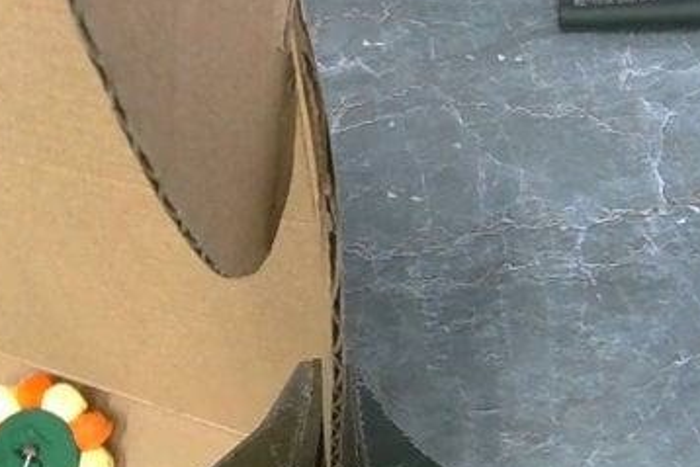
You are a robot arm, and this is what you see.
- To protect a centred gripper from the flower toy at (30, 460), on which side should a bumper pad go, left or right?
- left
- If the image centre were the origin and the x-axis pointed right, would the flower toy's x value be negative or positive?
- negative
